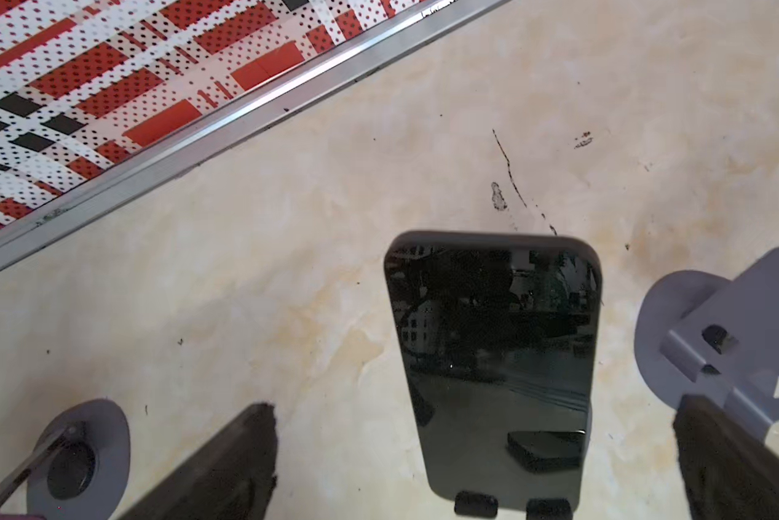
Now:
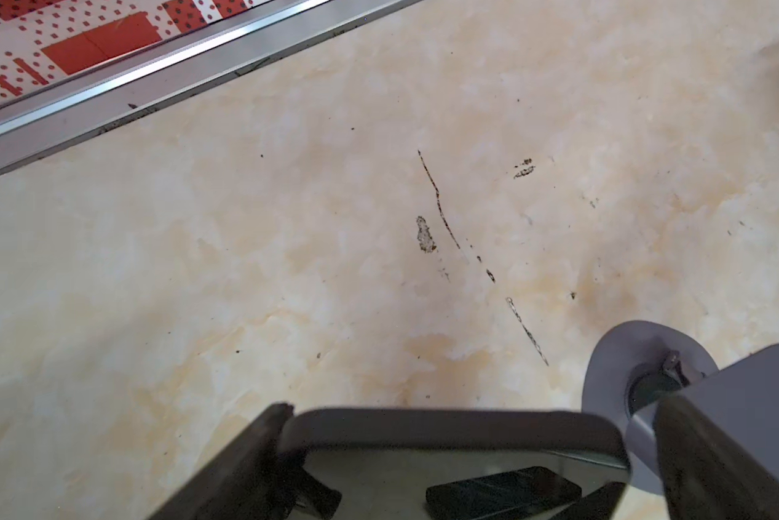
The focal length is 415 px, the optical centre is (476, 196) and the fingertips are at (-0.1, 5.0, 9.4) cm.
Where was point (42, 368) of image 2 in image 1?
[235, 289]
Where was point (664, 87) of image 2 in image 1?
[721, 60]
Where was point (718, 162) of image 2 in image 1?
[777, 125]
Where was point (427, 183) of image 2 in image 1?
[499, 155]
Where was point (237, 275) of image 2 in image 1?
[357, 227]
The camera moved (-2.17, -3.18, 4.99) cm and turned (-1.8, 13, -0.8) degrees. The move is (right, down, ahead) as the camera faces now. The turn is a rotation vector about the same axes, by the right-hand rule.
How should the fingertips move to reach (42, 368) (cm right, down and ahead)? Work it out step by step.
Match in image 1: (235, 289)
Lens distortion: small
Corrected for the turn = (235, 289) rotated by (1.8, -13, 0.8) degrees = (88, 286)
Parallax in y = 286 - 368 = -82 px
Pixels from centre = 286 - 196 = 90 px
Depth = (focal length × move down - pixels from centre × move ahead) / parallax = (415 × (-3.18) - 90 × 4.99) / (-82) = (-1319.7 - 449.1) / (-82) = -1768.8 / (-82) = 21.6 cm
Right of the camera ≈ -22.7 cm
Down from the camera ≈ 8.4 cm
Offset = (right, down, depth) - fingertips = (-22.7, 8.4, 21.6) - (-0.1, 5.0, 9.4) = (-22.6, 3.4, 12.2) cm
Would closing now pinch that exact spot? no
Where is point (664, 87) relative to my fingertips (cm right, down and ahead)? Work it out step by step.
Match in image 1: (721, 60)
Lens distortion: small
Corrected for the turn = (721, 60) rotated by (1.8, -13, 0.8) degrees = (611, 62)
Parallax in x = 611 - 664 = -53 px
Pixels from centre = 611 - 476 = 135 px
Depth = (focal length × move right - pixels from centre × move ahead) / parallax = (415 × (-2.17) - 135 × 4.99) / (-53) = (-900.55 - 673.65) / (-53) = -1574.2 / (-53) = 29.7 cm
Right of the camera ≈ 13.5 cm
Down from the camera ≈ -7.3 cm
Offset = (right, down, depth) - fingertips = (13.5, -7.3, 29.7) - (-0.1, 5.0, 9.4) = (13.6, -12.3, 20.3) cm
Would closing now pinch that exact spot? no
